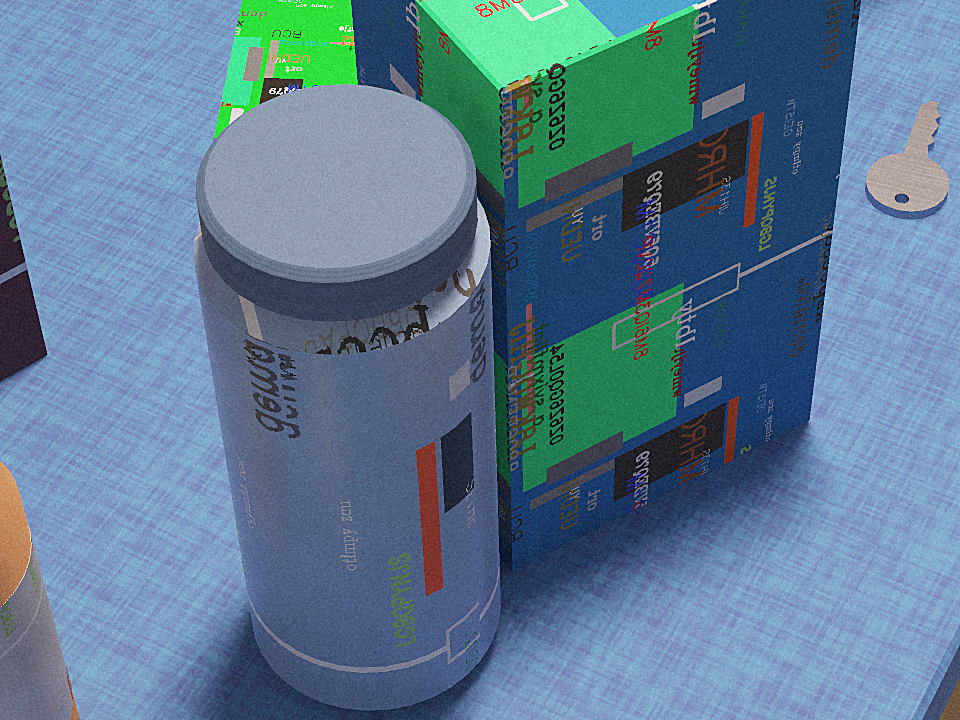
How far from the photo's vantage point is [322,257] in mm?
471

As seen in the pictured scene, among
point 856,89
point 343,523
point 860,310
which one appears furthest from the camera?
point 856,89

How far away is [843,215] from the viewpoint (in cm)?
68.9

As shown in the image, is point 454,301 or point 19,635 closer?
point 454,301

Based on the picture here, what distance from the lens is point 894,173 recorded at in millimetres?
695

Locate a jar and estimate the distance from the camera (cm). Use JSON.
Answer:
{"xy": [355, 389], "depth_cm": 49.0}

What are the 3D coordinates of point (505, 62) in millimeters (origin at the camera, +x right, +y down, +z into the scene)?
(5, -60, 493)

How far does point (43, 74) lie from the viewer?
735 millimetres

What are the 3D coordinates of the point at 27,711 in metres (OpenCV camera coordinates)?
(-0.100, 0.078, 0.543)

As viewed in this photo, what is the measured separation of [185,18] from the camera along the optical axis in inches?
29.54

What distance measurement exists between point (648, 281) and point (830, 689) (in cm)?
11.0

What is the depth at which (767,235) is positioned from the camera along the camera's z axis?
572 millimetres

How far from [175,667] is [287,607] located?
5.2cm

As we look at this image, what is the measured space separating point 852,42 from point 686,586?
0.145 m

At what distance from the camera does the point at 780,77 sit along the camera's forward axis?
1.753ft

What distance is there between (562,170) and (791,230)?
0.084 metres

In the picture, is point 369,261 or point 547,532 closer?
point 369,261

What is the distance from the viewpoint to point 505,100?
1.607ft
